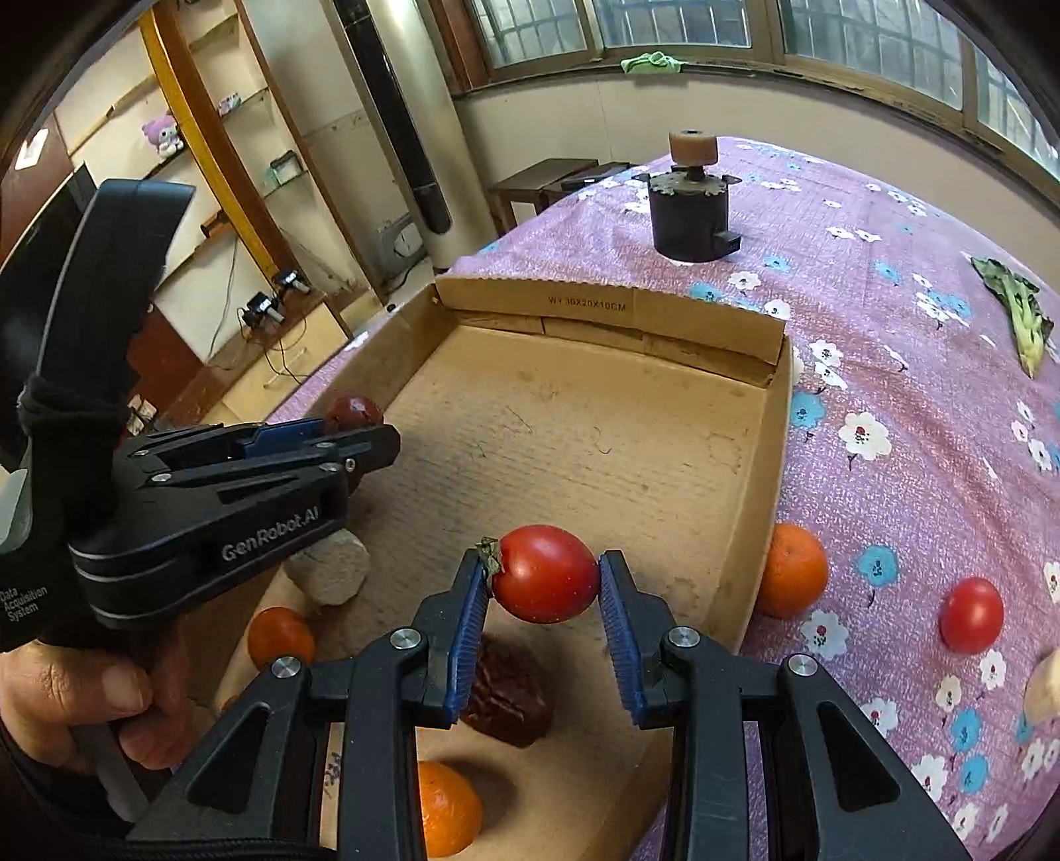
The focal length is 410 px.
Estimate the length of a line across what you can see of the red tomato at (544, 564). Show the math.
Real size ≈ 2.9 cm
Edge pixels: (543, 525), (546, 622)
Size in pixels = √((546 - 543)² + (622 - 525)²) = 97 px
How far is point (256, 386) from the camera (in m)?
1.32
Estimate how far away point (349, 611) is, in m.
0.16
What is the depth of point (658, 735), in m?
0.11
